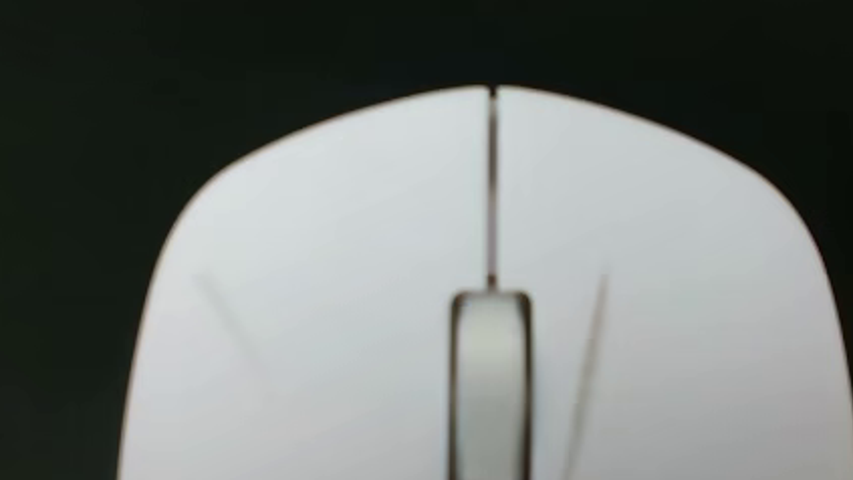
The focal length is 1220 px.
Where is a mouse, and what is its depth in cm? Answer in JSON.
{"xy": [491, 428], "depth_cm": 10.0}
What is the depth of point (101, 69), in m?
0.151
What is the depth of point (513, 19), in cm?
14.8
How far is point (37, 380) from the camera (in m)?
0.158
